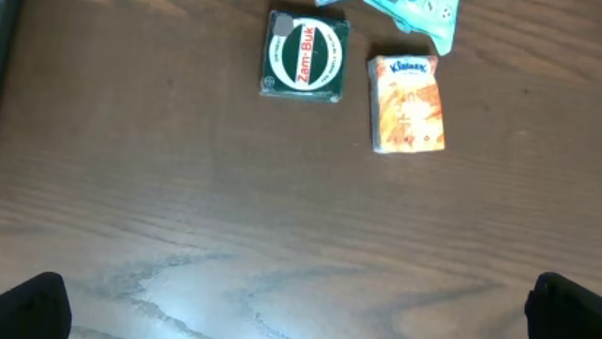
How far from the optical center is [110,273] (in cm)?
36.6

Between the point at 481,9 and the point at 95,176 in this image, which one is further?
the point at 481,9

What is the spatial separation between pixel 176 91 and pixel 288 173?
0.360 feet

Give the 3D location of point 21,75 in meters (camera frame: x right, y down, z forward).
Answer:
(-0.216, -0.073, 0.357)

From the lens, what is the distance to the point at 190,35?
37.0 centimetres

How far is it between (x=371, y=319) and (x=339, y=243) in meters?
0.07

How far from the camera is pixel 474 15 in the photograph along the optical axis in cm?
39.4

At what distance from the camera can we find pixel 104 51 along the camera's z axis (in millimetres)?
363

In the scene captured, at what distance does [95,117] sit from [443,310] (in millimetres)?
316

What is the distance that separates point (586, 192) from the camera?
40.5cm

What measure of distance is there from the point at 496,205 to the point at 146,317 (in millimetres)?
293

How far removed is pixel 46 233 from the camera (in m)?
0.36

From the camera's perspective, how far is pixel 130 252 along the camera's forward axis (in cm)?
36.8

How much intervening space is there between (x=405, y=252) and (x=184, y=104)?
0.696 feet

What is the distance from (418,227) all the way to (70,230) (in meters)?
0.27

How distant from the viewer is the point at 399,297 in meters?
0.39

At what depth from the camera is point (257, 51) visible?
0.38 meters

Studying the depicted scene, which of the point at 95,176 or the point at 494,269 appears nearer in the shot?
the point at 95,176

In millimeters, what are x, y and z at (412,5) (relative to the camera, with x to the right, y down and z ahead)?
(85, -126, 355)

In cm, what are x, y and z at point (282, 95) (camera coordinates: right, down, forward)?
(-1.4, -5.7, 36.2)

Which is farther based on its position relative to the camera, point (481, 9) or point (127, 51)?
point (481, 9)
